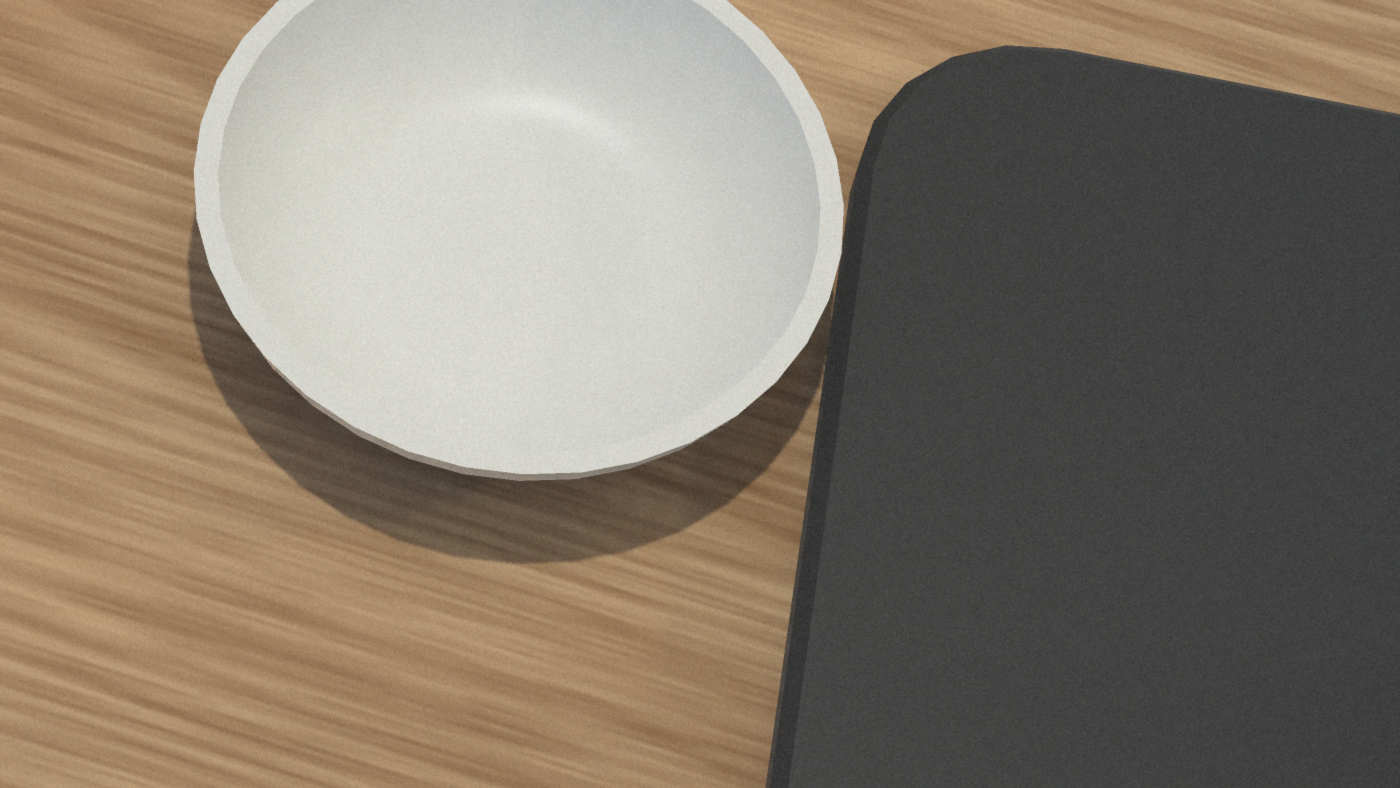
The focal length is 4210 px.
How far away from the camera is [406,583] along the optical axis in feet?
1.713

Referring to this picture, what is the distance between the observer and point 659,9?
55.0 cm

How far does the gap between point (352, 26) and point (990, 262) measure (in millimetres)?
88

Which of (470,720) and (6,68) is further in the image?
(6,68)

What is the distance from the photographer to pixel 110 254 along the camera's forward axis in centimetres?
54.0

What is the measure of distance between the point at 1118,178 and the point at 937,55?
0.034 meters

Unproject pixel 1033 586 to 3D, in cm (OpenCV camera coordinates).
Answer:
(4.1, 2.4, 52.3)

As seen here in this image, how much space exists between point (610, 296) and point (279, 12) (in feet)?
0.183

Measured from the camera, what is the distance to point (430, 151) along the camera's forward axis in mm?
550

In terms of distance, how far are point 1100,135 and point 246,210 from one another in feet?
0.375

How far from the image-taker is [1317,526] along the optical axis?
1.748 ft

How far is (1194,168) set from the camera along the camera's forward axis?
55.8 cm

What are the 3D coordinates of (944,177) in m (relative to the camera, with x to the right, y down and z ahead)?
(0.032, -0.028, 0.552)

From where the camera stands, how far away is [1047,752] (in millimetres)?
511

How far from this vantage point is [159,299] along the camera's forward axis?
53.8 centimetres

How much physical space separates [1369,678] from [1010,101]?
0.304ft

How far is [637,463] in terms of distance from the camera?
513 mm

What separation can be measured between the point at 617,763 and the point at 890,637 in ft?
0.121

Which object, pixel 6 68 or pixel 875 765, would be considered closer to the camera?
pixel 875 765

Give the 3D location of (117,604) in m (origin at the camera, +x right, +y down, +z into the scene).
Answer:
(-0.071, 0.026, 0.515)
